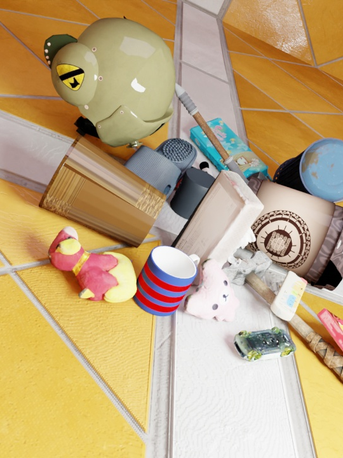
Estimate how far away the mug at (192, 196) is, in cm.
115.1
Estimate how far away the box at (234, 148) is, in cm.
143.2
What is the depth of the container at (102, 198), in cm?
94.5
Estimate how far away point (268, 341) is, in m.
0.872
